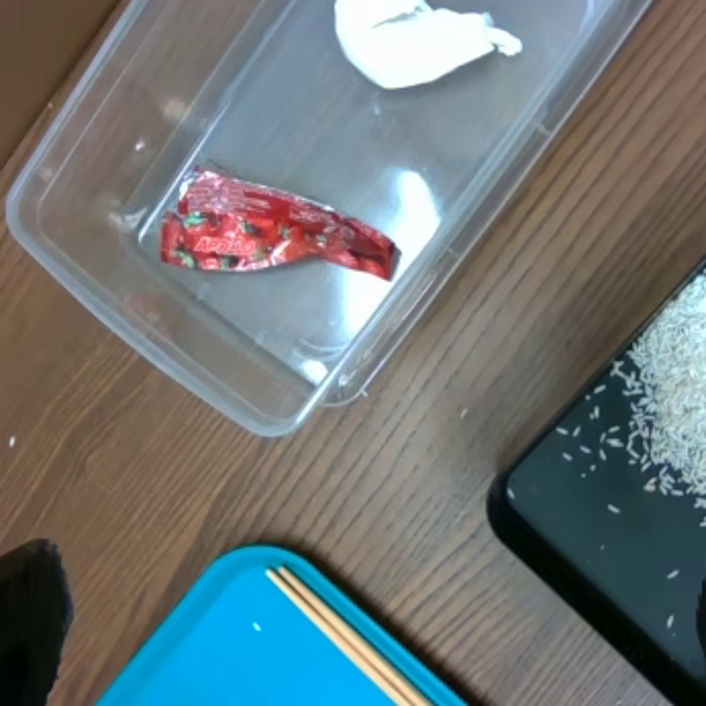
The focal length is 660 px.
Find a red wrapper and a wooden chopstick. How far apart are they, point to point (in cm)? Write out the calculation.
Red wrapper: pixel (243, 227), depth ≈ 37.6 cm
Wooden chopstick: pixel (360, 653), depth ≈ 38.3 cm
Gap in the image plane ≈ 25.5 cm
Depth gap = 38.3 − 37.6 = 0.7 cm
Total distance = √(gap in the image plane² + depth gap²) = √(25.5² + 0.7²) = 25.5 cm
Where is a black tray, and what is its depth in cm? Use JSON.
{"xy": [556, 521], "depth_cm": 36.8}
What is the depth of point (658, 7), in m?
0.36
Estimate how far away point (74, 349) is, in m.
0.43
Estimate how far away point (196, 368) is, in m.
0.30
